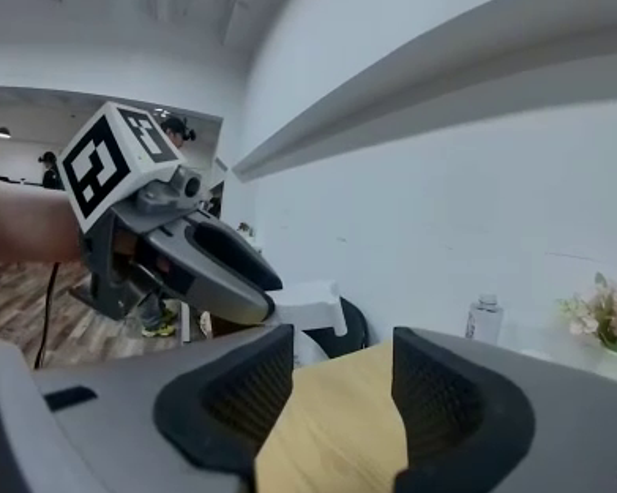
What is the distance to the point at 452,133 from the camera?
18.49 inches

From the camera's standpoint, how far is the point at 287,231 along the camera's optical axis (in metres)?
1.401

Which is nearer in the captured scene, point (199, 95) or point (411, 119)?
point (411, 119)

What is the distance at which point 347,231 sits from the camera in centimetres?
85.9

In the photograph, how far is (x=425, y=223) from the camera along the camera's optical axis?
55.5 centimetres

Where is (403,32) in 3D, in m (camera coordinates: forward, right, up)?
(0.389, 0.204, 0.490)

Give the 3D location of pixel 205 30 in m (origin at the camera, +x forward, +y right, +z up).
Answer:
(2.340, -1.484, 2.767)

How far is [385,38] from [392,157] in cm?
33.8

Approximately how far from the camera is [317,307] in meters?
0.171

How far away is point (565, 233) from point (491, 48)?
419mm

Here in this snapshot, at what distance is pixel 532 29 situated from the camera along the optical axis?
21.3cm

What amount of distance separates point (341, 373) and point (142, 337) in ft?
6.022

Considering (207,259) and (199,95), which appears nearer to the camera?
(207,259)

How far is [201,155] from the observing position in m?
3.811

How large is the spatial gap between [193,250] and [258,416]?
0.120 meters

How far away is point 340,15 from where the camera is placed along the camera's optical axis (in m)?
0.652

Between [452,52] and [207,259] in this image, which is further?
[452,52]

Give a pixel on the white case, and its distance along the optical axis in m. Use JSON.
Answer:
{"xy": [306, 305], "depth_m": 0.172}
